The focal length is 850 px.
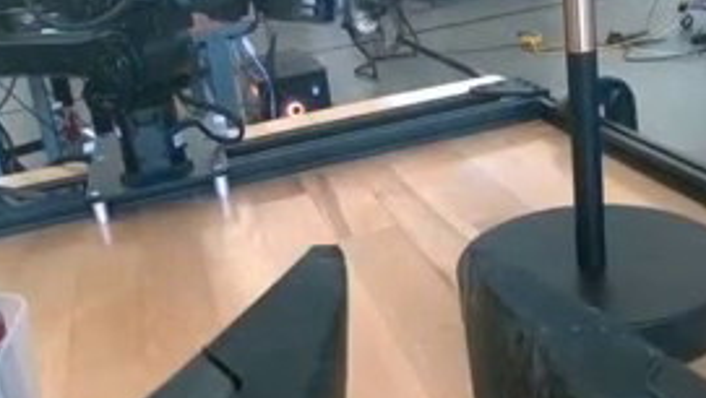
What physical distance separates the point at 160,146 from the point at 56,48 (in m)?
0.125

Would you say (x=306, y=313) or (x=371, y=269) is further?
(x=371, y=269)

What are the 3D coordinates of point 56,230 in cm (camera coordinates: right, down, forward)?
(-25.3, 2.6, 71.5)

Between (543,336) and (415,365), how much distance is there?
383 mm

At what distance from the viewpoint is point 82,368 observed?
0.497 m

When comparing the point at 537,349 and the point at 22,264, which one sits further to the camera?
the point at 22,264

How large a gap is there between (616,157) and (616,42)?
13.997 feet

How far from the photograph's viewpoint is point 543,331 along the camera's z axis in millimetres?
79

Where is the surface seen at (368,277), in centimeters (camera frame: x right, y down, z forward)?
(1.0, 5.0, 55.5)

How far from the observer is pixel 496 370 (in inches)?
3.66

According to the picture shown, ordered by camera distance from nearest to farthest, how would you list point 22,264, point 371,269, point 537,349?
point 537,349 → point 371,269 → point 22,264

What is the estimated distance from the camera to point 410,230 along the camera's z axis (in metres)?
0.616

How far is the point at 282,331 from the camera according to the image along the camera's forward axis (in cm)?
7.9

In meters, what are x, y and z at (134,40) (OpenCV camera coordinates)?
(-0.184, -0.133, 0.698)

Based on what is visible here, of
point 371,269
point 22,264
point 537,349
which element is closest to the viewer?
point 537,349

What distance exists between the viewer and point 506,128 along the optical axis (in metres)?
0.804

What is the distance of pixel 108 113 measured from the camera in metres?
0.741

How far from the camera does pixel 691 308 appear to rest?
0.420 metres

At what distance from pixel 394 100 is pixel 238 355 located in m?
0.846

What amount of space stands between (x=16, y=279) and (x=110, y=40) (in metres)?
0.211

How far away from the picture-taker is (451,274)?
54.3 cm

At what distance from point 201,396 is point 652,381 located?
1.42 inches
